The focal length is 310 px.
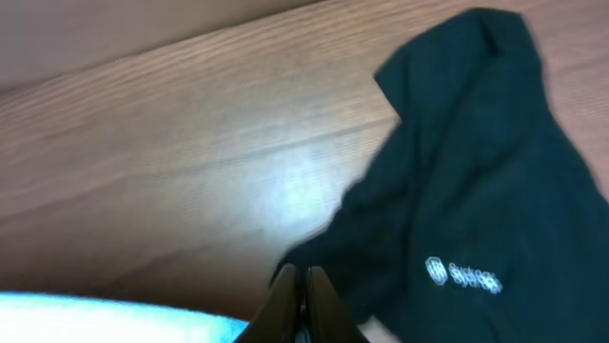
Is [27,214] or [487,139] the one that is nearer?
[487,139]

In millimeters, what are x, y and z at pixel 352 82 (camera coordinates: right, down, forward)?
(61, -105, 370)

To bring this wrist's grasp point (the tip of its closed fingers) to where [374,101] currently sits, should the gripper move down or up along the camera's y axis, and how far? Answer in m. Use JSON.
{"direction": "up", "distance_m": 0.116}

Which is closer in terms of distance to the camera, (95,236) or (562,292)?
(562,292)

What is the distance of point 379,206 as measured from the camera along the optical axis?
33.2 cm

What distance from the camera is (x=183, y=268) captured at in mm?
347

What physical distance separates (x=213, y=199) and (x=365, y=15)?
291mm

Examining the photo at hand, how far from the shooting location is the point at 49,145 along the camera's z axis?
1.249ft

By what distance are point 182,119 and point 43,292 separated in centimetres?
25.5

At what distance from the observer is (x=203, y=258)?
1.140 ft

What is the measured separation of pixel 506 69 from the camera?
0.346 m

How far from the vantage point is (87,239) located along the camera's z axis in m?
0.359

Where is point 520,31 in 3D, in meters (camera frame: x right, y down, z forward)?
(0.255, -0.161, 0.357)

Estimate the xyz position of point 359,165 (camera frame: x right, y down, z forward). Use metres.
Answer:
(0.066, -0.006, 0.353)

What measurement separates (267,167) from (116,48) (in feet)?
0.785

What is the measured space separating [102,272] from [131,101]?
20.7cm

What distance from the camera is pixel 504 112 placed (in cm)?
34.1

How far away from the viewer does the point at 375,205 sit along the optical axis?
1.091ft

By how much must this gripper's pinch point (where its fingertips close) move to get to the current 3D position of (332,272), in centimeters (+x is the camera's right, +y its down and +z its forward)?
(3.3, 7.2, 23.0)

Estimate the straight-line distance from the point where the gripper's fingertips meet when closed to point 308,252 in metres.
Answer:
0.242

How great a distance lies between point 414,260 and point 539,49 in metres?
0.292

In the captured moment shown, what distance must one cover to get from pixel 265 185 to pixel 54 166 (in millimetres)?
263

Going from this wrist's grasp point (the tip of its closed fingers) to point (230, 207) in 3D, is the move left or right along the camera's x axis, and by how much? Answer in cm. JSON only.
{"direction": "left", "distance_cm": 8.1}

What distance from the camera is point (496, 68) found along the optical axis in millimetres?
347
